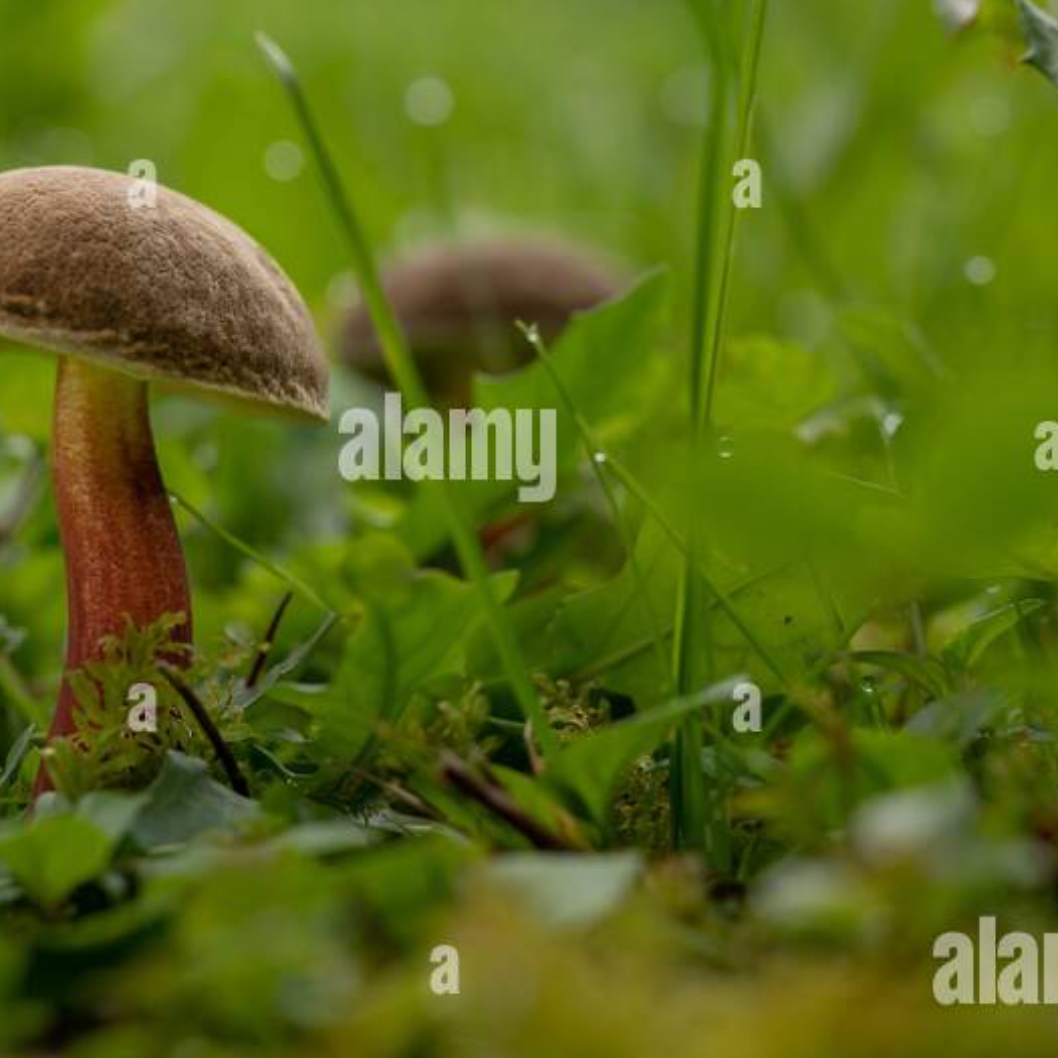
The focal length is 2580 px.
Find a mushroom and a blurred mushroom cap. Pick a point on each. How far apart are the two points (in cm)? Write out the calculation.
Mushroom: at (109, 353), depth ≈ 27.9 cm
Blurred mushroom cap: at (480, 303), depth ≈ 43.1 cm
Difference in the image plane ≈ 4.6 cm
Depth difference = 43.1 - 27.9 = 15.2 cm
Straight-line distance = √(difference in the image plane² + depth difference²) = √(4.6² + 15.2²) = 15.9 cm
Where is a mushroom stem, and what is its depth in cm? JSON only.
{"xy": [109, 522], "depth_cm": 29.8}
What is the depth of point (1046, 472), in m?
0.224
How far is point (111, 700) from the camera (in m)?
0.269
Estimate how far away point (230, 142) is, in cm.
44.9
